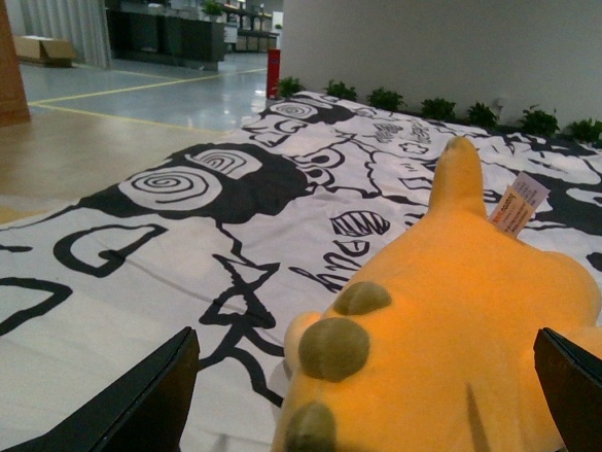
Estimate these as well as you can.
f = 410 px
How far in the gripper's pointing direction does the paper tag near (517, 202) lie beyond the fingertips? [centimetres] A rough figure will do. 15 centimetres
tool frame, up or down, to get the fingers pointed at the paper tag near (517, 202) down
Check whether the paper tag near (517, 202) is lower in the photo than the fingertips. no
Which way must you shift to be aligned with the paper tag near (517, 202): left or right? right
